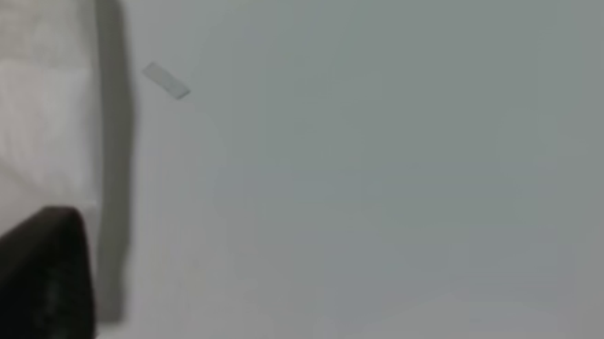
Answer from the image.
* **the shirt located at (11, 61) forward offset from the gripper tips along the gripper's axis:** 13 inches.
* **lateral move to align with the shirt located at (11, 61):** 8 inches left.
